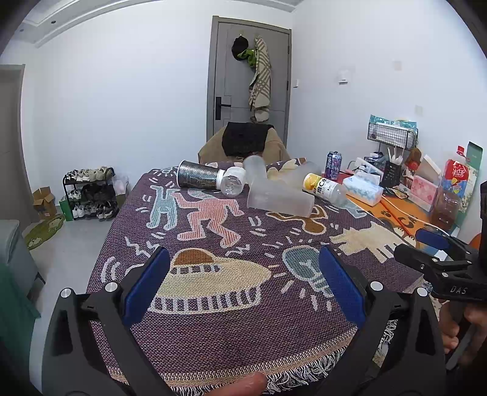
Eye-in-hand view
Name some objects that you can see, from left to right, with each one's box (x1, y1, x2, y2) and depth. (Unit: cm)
black patterned cup: [176, 161, 225, 190], 53.4 cm
clear plastic bottle: [220, 175, 244, 197], 51.9 cm
frosted plastic cup: [243, 155, 267, 186], 61.8 cm
frosted plastic cup: [247, 178, 314, 217], 43.3 cm
frosted plastic cup: [278, 161, 321, 190], 56.6 cm
clear plastic bottle: [303, 173, 348, 207], 49.2 cm
purple drink can: [325, 151, 342, 181], 69.0 cm
tissue pack: [342, 173, 383, 206], 54.4 cm
black pen holder: [380, 161, 401, 188], 67.0 cm

